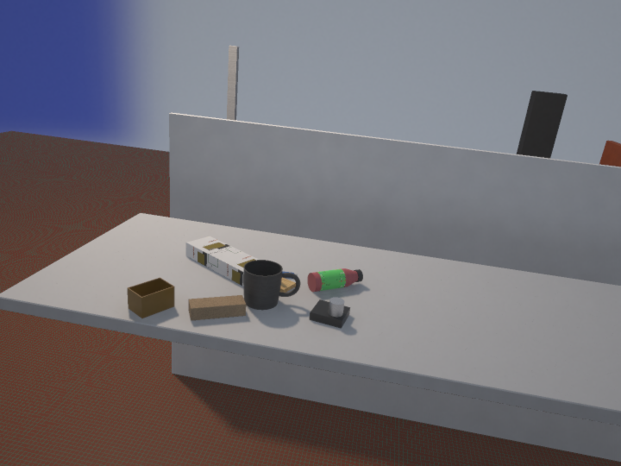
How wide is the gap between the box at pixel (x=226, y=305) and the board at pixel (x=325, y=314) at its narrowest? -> 13.1 cm
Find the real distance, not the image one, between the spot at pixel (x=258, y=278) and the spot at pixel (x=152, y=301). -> 21.3 cm
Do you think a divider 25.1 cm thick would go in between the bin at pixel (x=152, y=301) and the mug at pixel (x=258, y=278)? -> nope
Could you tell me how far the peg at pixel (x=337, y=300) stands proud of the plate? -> 2.9 cm
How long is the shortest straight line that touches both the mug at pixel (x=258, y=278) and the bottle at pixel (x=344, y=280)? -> 5.6 cm
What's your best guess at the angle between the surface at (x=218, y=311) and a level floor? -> 88 deg
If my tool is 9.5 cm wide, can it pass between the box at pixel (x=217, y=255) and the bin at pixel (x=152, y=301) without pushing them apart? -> yep
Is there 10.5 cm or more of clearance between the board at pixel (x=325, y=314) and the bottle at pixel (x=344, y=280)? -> nope
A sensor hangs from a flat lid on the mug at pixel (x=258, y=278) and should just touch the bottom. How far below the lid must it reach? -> 7.9 cm
